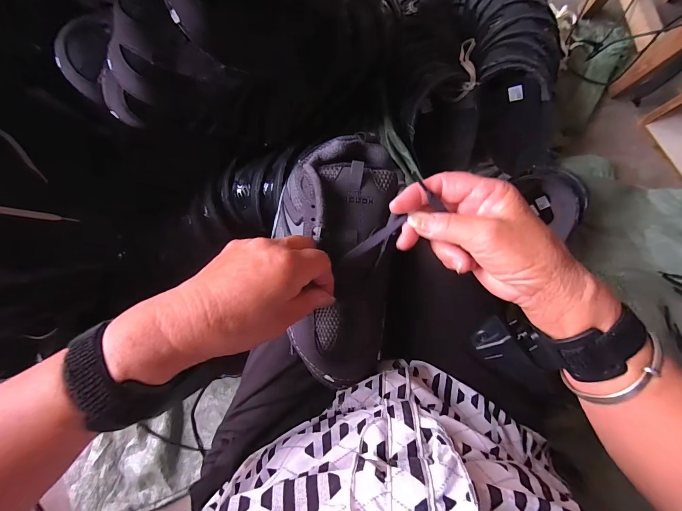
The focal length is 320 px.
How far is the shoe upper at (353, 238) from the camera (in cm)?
29.6
